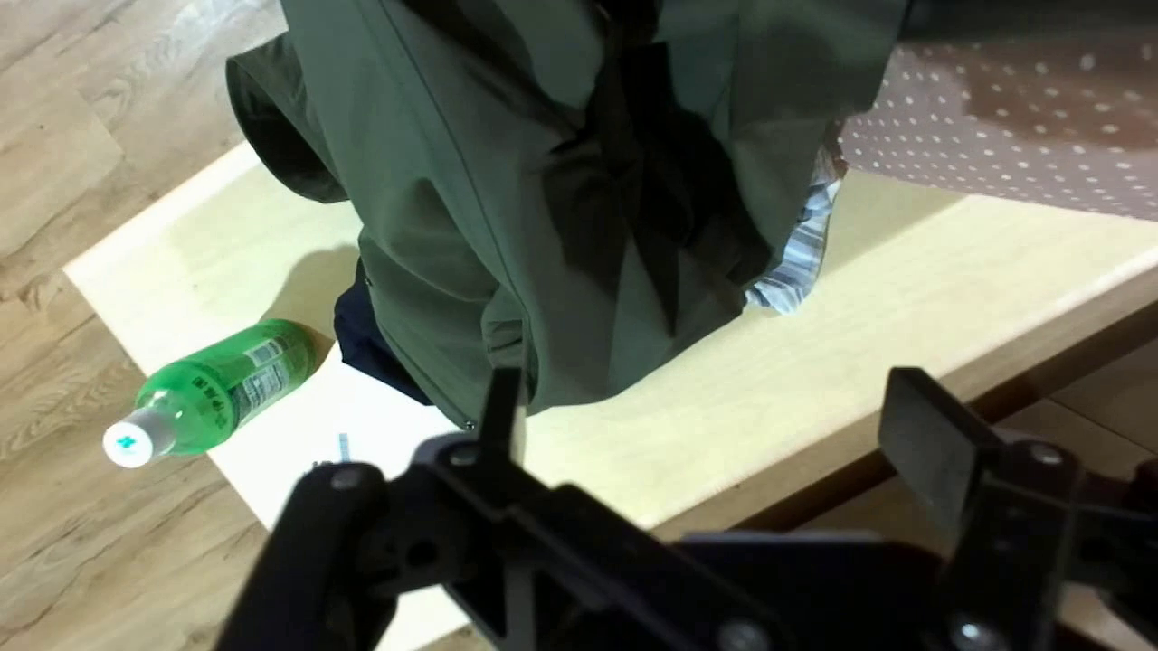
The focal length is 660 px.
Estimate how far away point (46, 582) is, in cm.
122.1
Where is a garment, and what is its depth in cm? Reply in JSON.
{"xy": [561, 225], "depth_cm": 29.5}
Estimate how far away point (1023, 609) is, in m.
0.072
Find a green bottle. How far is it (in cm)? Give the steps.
Position in the image: (230, 390)
Edges: (187, 356), (232, 434)
Size in the image = sqrt((232 - 187)^2 + (434 - 356)^2) = 90 px
Physical size: about 6.3 cm
Distance = focal length * physical size / size in the image = 660 * 6.3 / 90 = 46.2 cm
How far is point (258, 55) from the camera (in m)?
0.468
